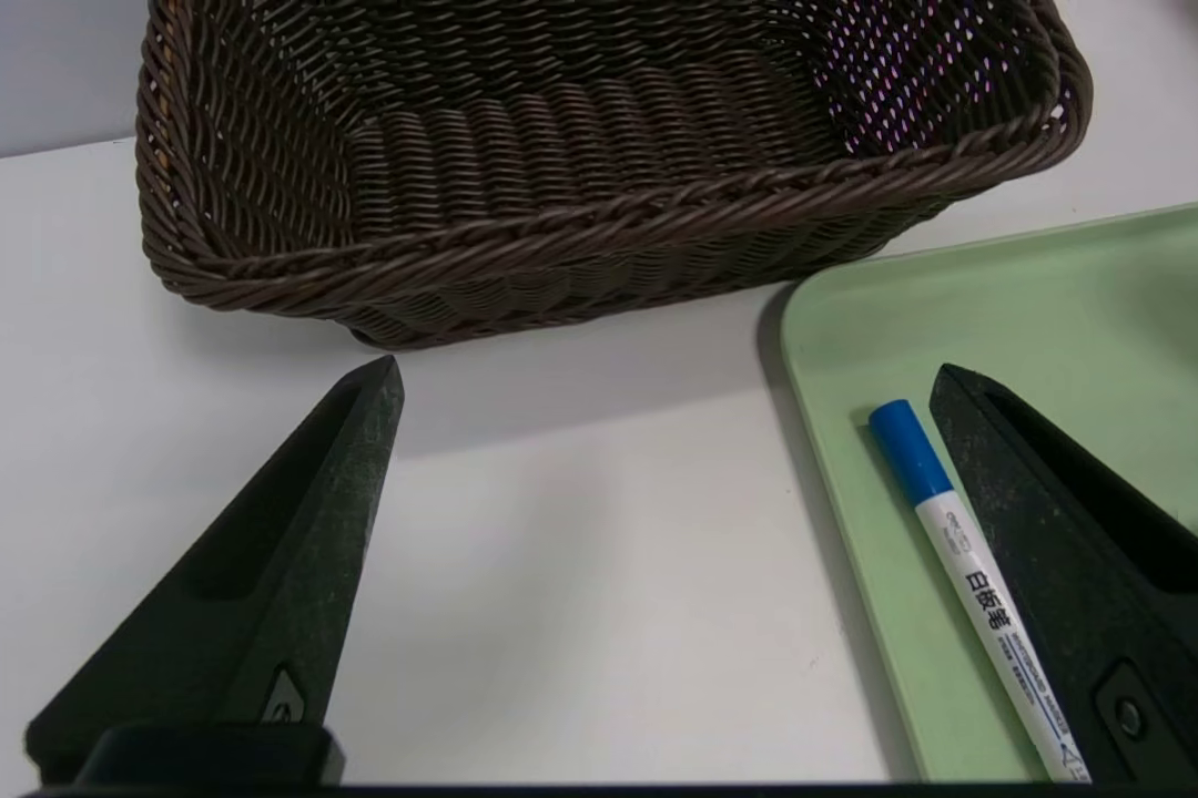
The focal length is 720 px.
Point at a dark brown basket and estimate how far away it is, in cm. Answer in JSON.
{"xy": [445, 170], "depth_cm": 33.0}
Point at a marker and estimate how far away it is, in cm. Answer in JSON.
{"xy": [962, 550], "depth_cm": 24.0}
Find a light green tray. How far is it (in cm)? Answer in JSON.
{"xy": [1115, 314], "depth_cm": 29.6}
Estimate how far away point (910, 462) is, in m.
0.256
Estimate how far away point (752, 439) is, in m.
0.281
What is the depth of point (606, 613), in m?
0.254
